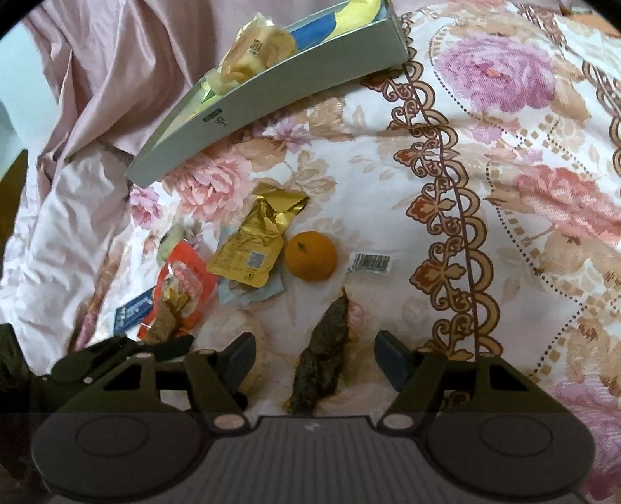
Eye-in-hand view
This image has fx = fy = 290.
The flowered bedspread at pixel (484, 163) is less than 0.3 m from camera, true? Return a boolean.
true
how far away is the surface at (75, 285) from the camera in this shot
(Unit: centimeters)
36.1 cm
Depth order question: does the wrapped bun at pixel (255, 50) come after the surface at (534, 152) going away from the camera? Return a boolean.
true
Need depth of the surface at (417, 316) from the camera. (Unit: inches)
6.0 in
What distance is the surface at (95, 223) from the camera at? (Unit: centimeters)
40.2 cm
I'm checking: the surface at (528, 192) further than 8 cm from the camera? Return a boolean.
true
